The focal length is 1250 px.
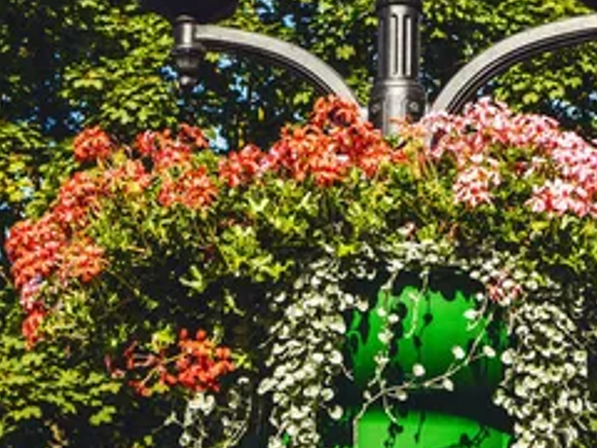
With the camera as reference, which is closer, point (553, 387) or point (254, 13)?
point (553, 387)

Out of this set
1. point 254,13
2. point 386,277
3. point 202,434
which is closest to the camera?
point 386,277

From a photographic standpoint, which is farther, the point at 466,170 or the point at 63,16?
the point at 63,16

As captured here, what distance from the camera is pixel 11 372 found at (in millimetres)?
12560

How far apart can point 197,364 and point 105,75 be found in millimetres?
10793

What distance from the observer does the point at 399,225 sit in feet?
9.62

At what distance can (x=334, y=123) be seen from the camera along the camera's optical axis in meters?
3.30

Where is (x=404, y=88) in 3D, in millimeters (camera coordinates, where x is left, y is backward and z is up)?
(-279, -3257, 357)

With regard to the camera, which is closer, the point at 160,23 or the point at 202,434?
the point at 202,434

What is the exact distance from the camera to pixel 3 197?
1378 centimetres

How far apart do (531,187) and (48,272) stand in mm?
1473

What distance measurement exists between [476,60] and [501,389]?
871mm

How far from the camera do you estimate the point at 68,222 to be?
3591mm

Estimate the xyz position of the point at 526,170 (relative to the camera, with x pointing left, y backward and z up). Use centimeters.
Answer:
(-57, -308, 13)

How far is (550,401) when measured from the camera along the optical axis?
2975 millimetres

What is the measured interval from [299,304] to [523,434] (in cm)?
61

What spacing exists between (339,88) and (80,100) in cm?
1114

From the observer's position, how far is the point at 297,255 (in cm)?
297

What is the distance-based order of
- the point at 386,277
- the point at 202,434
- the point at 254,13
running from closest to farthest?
the point at 386,277
the point at 202,434
the point at 254,13

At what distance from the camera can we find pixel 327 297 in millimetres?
2873

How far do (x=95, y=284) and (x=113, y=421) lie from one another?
401 inches

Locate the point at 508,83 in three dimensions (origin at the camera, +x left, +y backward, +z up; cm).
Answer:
(-232, -1356, 155)

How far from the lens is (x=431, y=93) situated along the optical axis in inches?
609
